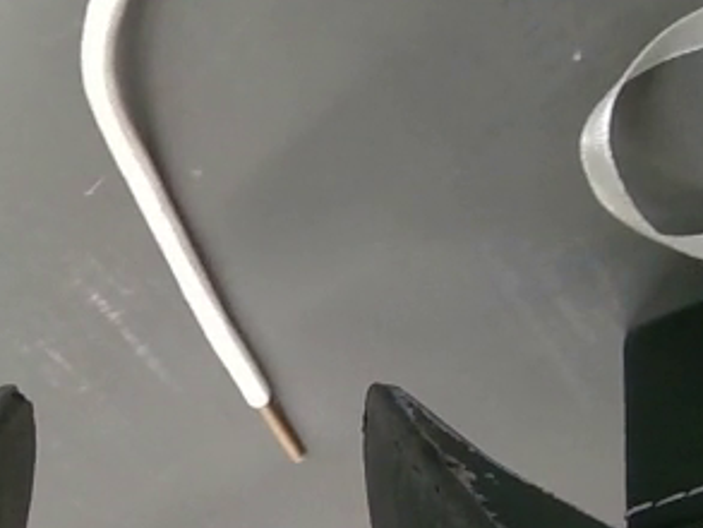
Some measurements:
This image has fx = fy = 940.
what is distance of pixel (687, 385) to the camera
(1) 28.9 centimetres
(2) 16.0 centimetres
(2)
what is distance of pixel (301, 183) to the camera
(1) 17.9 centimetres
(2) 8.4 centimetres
(1)
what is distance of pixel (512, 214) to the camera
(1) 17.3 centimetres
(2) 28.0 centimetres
(1)
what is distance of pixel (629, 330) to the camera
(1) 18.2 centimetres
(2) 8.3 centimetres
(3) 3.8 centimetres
(1)
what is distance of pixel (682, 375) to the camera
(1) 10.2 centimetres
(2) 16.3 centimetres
(2)
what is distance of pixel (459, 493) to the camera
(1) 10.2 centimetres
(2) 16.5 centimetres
(1)
